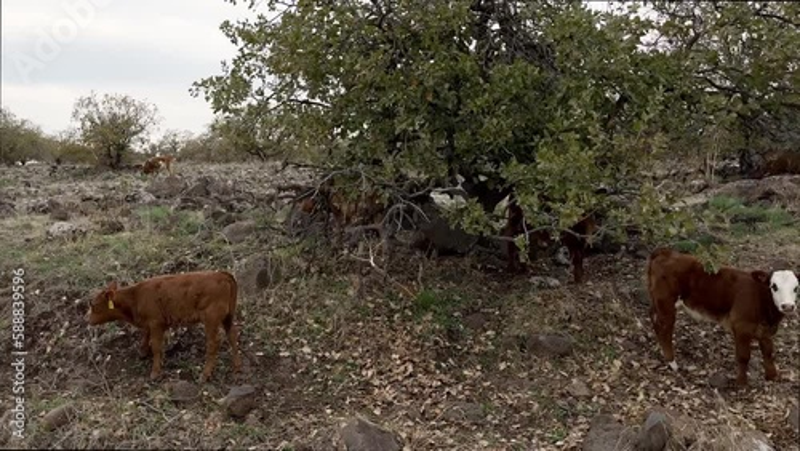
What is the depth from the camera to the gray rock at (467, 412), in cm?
674.2
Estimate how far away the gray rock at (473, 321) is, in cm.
819.5
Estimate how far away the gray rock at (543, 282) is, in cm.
897.7
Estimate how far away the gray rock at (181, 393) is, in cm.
671.5
